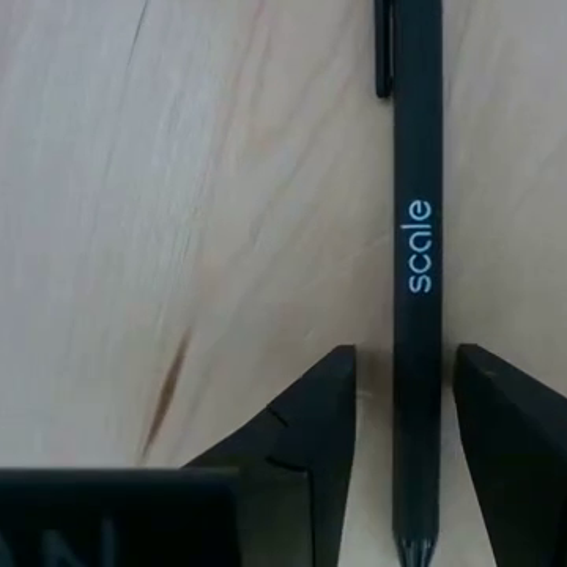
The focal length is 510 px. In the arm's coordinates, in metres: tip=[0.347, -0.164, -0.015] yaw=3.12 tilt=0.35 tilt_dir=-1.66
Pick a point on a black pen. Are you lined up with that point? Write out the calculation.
Black pen: pixel (418, 237)
Where the gripper would land: (404, 378)
Gap right in the image ≈ 0.001 m
Gap up in the image ≈ 0.029 m
Image right, in the arm's axes = (cos(yaw), sin(yaw)) = (cos(3.12), sin(3.12)) = (-1.000, 0.022)
Image up, in the arm's axes = (-sin(yaw), cos(yaw)) = (-0.022, -1.000)
Move = gap right × image right + gap up × image up = 0.001 × (-1.000, 0.022) + 0.029 × (-0.022, -1.000) = (-0.002, -0.029) m
New position = tip + move = (0.347, -0.164) + (-0.002, -0.029) = (0.345, -0.193) m
Length of the move = √((-0.002)² + (-0.029)²) = 0.029 m
Lined up (within 0.02 m)? 0.029 ≥ 0.02, so no
